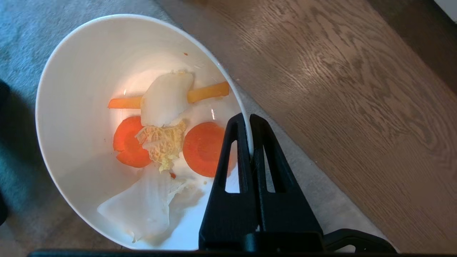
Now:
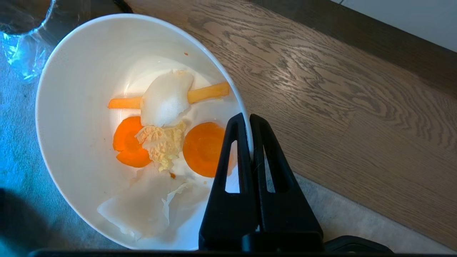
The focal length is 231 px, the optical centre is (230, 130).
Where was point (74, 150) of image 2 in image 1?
moved
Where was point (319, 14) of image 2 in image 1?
[415, 27]
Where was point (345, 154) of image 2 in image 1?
[379, 172]
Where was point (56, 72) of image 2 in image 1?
moved
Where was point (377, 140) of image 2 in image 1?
[414, 170]
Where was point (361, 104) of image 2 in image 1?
[415, 130]
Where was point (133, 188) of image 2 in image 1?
moved
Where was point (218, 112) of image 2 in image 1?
moved
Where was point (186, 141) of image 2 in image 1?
moved
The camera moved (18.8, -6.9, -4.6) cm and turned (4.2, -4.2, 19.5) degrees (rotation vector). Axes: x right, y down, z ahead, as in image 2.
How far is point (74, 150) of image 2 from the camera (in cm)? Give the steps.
In image 1: it moved, so can't triangulate
Estimated depth ≈ 14.2 cm
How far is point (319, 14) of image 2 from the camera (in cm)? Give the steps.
In image 1: (415, 27)
Lens distortion: small
Without the rotation = (415, 27) rotated by (-4.2, 4.2, -19.5) degrees = (392, -18)
Disparity in x = 392 - 319 = 73 px
Pixels from centre = 392 - 230 = 162 px
Depth = (focal length · move right - pixels from centre · move ahead) / disparity = (231 · 18.8 - 162 · (-4.6)) / 73 = (4342.8 - (-745.2)) / 73 = 5088 / 73 = 69.7 cm
